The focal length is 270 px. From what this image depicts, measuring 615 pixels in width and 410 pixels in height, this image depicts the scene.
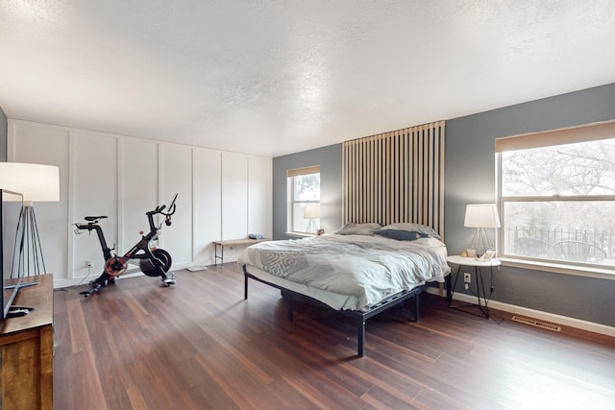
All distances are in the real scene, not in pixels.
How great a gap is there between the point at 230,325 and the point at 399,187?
3.07 metres

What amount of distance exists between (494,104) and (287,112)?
2.46 m

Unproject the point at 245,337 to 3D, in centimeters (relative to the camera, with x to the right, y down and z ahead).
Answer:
(-58, 125, 253)

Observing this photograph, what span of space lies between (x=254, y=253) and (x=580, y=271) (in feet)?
11.5

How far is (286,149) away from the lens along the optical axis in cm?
569

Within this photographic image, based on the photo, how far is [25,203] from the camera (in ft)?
7.98

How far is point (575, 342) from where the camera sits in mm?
2449

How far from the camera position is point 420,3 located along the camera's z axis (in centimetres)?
157

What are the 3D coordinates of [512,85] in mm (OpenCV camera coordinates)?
(2041, -1185, 2670)

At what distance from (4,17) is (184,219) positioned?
3881 millimetres

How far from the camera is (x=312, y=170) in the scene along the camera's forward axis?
5.69 metres

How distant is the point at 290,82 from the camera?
2.59 meters

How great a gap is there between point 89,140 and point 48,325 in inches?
162

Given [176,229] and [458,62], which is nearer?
[458,62]

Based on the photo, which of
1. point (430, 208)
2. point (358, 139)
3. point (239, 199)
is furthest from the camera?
point (239, 199)

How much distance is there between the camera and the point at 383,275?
2408 mm

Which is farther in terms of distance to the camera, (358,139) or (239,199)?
(239,199)

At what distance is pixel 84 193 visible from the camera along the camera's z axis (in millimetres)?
4238

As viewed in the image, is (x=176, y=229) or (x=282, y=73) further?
(x=176, y=229)

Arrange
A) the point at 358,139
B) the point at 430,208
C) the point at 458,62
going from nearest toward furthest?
the point at 458,62
the point at 430,208
the point at 358,139

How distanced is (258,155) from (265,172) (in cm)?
47

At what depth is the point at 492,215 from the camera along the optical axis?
9.79 ft

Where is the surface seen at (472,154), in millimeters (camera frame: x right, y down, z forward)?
(2139, -661, 3482)
